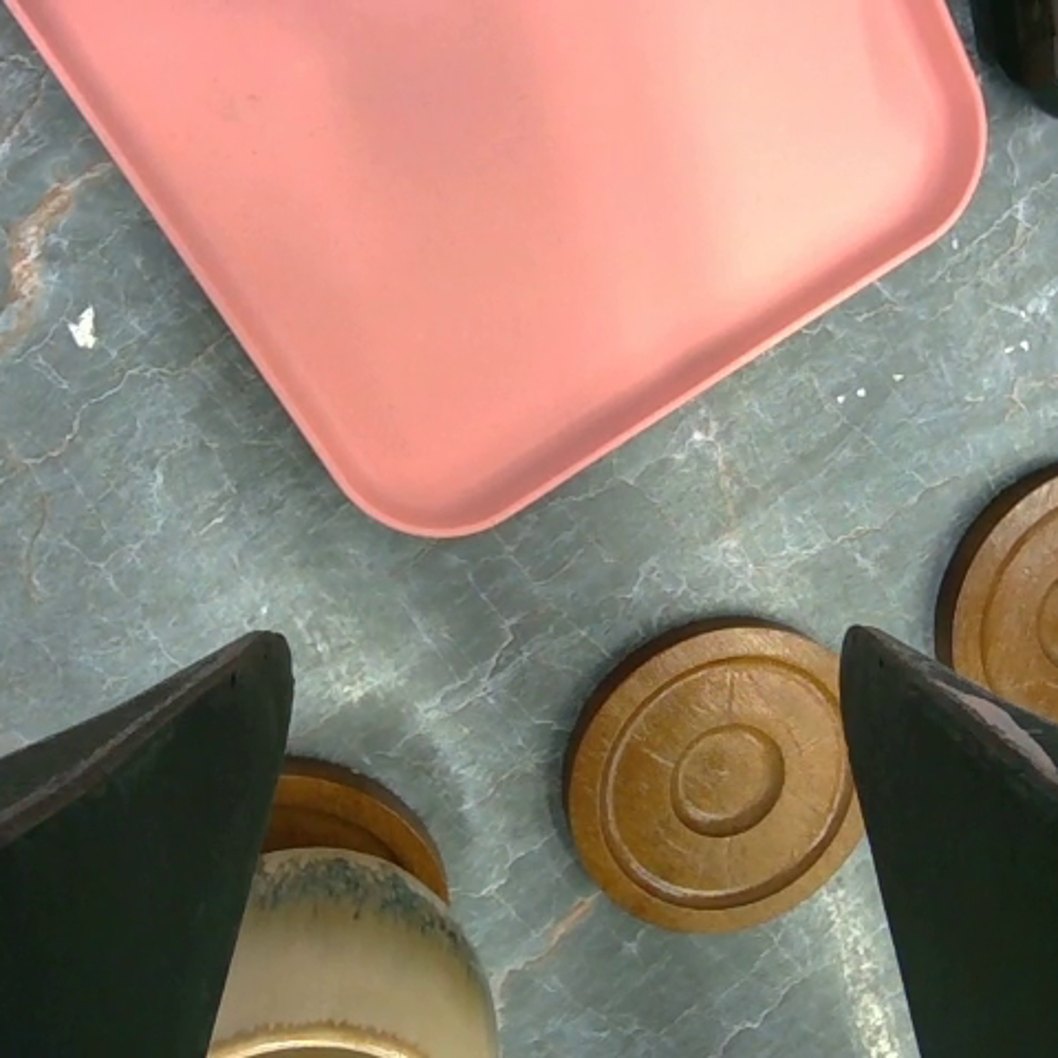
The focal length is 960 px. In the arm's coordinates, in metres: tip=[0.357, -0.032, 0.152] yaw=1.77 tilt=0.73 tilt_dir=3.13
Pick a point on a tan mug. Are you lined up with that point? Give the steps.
Tan mug: at (351, 970)
Going straight down, the gripper lands at: (479, 522)
Gap right in the picture ≈ -0.038 m
Gap up in the picture ≈ -0.092 m
Picture right, in the arm's axes = (cos(yaw), sin(yaw)) = (cos(1.77), sin(1.77)) = (-0.198, 0.980)
Picture up, in the arm's axes = (-sin(yaw), cos(yaw)) = (-0.980, -0.198)
Move = gap right · picture right + gap up · picture up = -0.038 · (-0.198, 0.980) + (-0.092) · (-0.980, -0.198) = (0.098, -0.019) m
Target = tip + move = (0.357, -0.032) + (0.098, -0.019) = (0.455, -0.051) m
Length of the move = √(0.098² + (-0.019)²) = 0.100 m
Lined up (within 0.02 m)? 0.100 ≥ 0.02, so no
